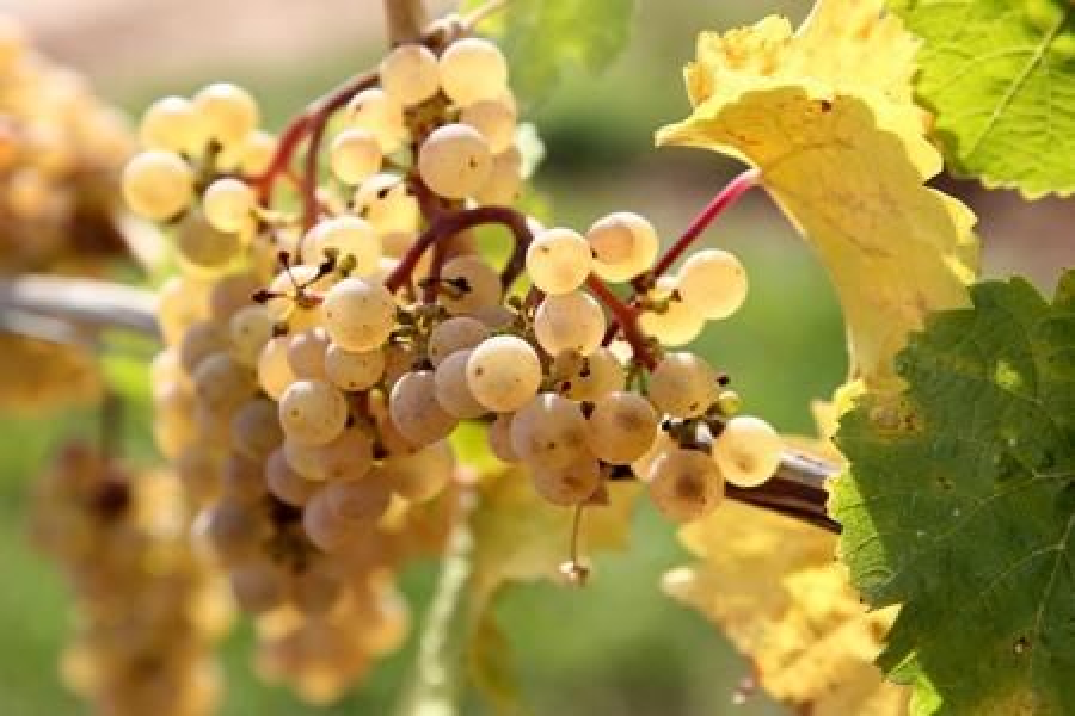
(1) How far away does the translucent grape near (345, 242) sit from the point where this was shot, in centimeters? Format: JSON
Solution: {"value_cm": 34.0}
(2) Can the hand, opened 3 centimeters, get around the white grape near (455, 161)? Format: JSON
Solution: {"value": true}
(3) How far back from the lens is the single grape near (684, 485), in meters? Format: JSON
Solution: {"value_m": 0.314}
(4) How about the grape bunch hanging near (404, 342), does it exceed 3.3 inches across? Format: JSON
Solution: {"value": true}
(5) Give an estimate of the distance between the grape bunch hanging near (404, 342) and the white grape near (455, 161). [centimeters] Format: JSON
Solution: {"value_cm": 3.7}
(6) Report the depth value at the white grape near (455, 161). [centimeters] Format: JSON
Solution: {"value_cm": 33.5}
